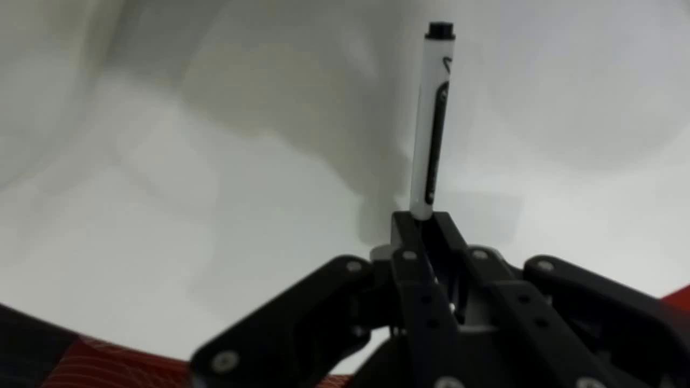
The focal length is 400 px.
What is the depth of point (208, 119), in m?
0.170
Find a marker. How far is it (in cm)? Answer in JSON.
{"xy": [439, 39], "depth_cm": 12.3}
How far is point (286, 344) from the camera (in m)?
0.089
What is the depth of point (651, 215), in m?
0.200
